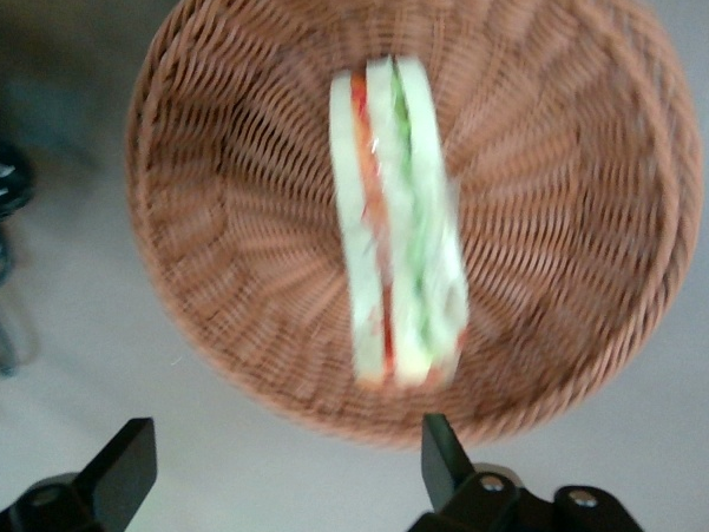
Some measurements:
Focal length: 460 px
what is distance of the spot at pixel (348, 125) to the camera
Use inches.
7.9 inches
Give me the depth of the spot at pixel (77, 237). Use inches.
13.4 inches
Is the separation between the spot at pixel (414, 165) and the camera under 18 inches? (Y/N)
Y
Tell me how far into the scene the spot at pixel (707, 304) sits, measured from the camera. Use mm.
277 millimeters
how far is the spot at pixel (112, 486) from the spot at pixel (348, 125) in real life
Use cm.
15.6 centimeters
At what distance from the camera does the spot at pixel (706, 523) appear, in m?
0.351 meters
